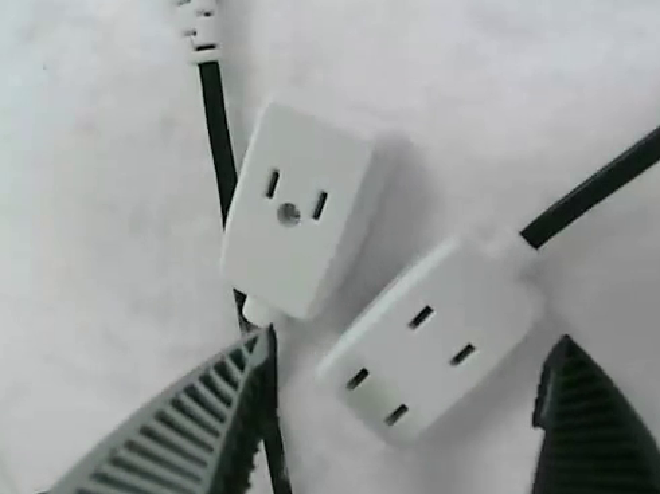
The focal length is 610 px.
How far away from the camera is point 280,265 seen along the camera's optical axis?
0.450ft

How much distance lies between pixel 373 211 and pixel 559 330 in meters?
0.050

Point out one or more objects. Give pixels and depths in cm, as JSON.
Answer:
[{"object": "bench", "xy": [45, 116], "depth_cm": 15.8}]

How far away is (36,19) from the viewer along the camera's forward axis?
5.89 inches

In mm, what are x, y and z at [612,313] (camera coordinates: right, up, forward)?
(62, -15, 140)

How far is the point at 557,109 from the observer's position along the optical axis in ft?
0.427

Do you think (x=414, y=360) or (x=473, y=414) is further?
(x=473, y=414)

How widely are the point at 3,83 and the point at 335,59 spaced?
0.090m

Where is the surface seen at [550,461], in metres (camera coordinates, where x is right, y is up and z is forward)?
(0.034, -0.033, 0.097)

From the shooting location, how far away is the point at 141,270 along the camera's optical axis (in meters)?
0.165

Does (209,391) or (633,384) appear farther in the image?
(633,384)

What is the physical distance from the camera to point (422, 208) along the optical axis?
143 mm

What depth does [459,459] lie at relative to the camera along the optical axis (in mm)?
159

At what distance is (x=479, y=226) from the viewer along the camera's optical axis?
0.141m

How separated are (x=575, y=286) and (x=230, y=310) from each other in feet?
0.277

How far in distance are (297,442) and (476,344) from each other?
0.065 m

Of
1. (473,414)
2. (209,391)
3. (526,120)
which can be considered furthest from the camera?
(473,414)

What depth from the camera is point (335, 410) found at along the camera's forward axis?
0.163 meters
